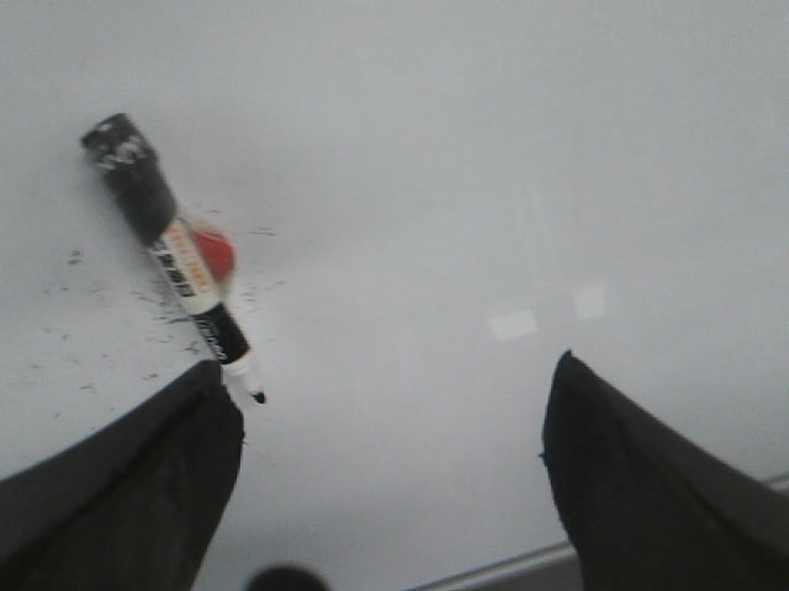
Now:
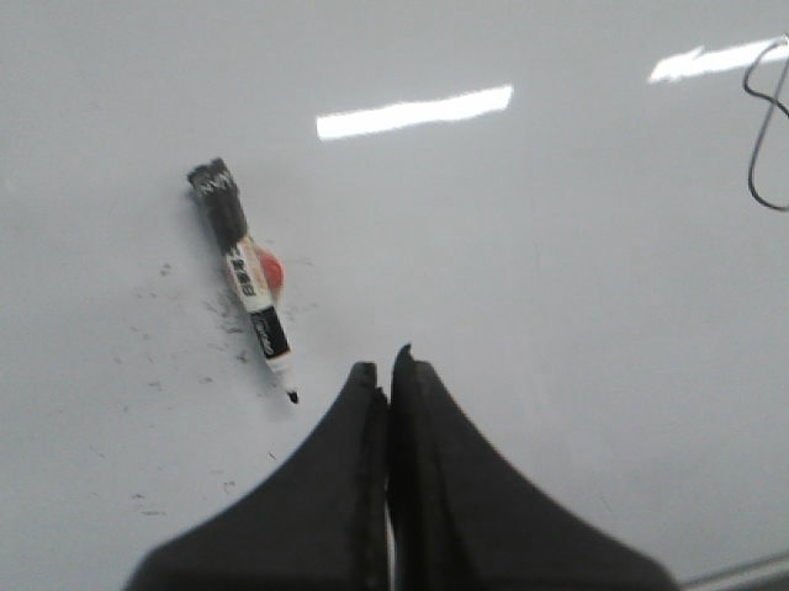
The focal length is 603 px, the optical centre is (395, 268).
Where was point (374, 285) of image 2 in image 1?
[353, 256]
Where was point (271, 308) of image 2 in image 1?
[220, 306]
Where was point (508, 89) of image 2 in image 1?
out of view
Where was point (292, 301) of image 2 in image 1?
[251, 280]
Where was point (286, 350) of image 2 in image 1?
[245, 350]
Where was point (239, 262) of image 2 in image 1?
[168, 258]
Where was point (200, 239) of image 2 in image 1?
[115, 216]
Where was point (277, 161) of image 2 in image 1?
[209, 105]
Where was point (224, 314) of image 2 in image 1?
[164, 303]
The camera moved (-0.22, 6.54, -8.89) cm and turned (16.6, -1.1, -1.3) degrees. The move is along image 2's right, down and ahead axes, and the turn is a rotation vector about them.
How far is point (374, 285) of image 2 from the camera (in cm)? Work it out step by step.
Same point in image 1: (353, 256)
Lens distortion: small
With the camera's turn undone = (353, 256) rotated by (-16.6, 1.1, 1.3) degrees = (362, 434)
Shift in y = 434 - 285 = 149 px
Pixels from centre = 434 - 268 = 166 px
Depth = (focal length × move down - pixels from centre × move ahead) / shift = (603 × 6.54 - 166 × (-8.89)) / 149 = (3943.62 - (-1475.74)) / 149 = 5419.36 / 149 = 36.4 cm
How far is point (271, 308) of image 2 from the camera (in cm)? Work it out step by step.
Same point in image 1: (220, 306)
Lens distortion: small
With the camera's turn undone = (220, 306) rotated by (-16.6, 1.1, 1.3) degrees = (219, 485)
Shift in y = 485 - 308 = 177 px
Pixels from centre = 485 - 268 = 217 px
Depth = (focal length × move down - pixels from centre × move ahead) / shift = (603 × 6.54 - 217 × (-8.89)) / 177 = (3943.62 - (-1929.13)) / 177 = 5872.75 / 177 = 33.2 cm
